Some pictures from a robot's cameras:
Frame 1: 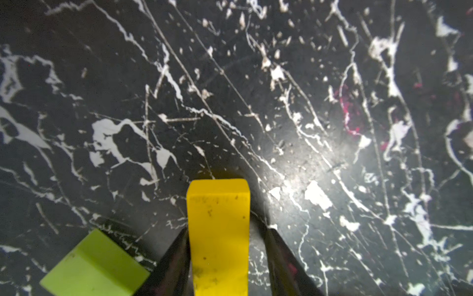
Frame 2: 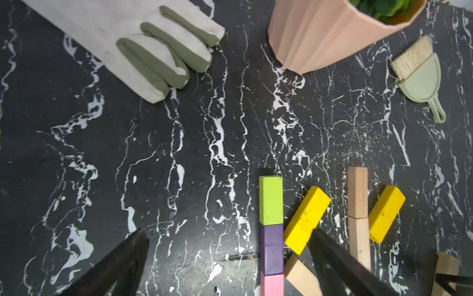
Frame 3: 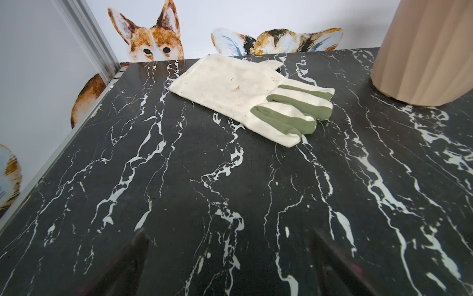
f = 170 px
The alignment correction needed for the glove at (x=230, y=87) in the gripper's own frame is 0.2 cm to the left and 4.1 cm up.
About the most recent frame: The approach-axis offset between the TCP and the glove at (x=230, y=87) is 24.2 cm.
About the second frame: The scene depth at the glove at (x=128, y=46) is 20.4 cm.
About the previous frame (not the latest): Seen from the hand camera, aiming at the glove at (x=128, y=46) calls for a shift up.
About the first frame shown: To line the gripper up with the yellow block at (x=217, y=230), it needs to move 0.7 cm to the left.
